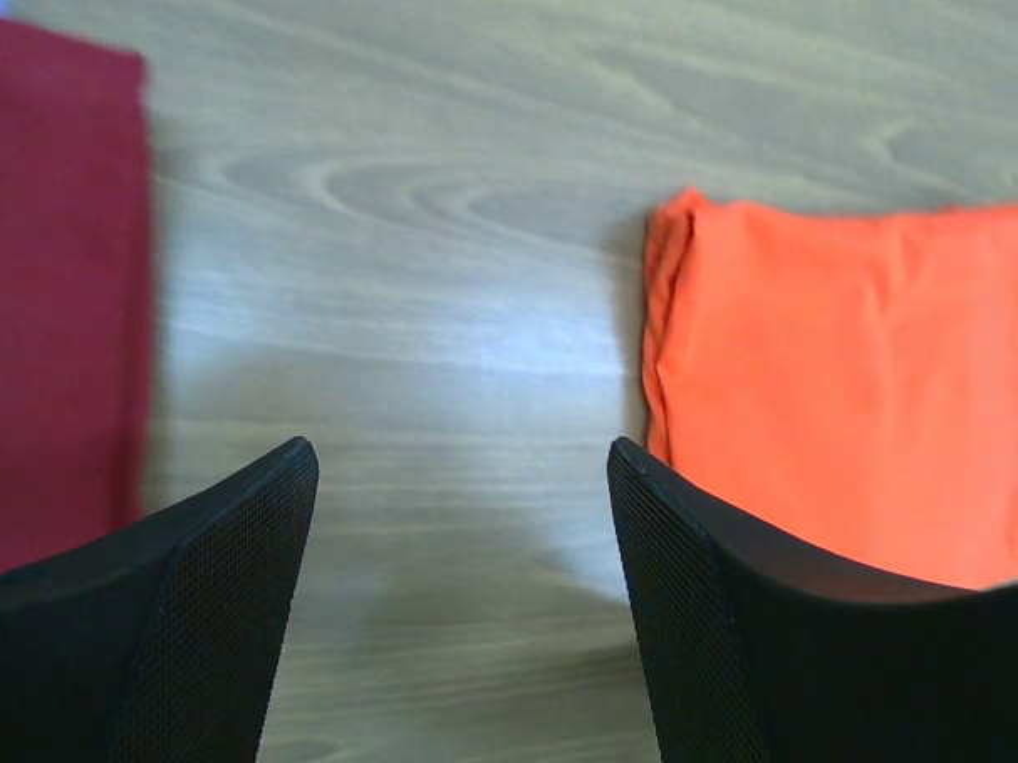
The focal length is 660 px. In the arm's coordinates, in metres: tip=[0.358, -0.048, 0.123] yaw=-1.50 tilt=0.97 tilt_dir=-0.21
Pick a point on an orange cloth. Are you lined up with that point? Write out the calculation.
Orange cloth: at (829, 369)
Where the gripper would land if lowered vertically: (362, 427)
Gap right in the picture ≈ 0.208 m
Gap up in the picture ≈ 0.024 m
Picture right, in the arm's axes = (cos(yaw), sin(yaw)) = (cos(-1.50), sin(-1.50)) = (0.071, -0.997)
Picture up, in the arm's axes = (-sin(yaw), cos(yaw)) = (0.997, 0.071)
Move = gap right × picture right + gap up × picture up = 0.208 × (0.071, -0.997) + 0.024 × (0.997, 0.071) = (0.039, -0.206) m
Goal = tip + move = (0.358, -0.048) + (0.039, -0.206) = (0.397, -0.254) m
Distance to move = √(0.039² + (-0.206)²) = 0.210 m
Lined up (within 0.02 m)? 0.210 ≥ 0.02, so no
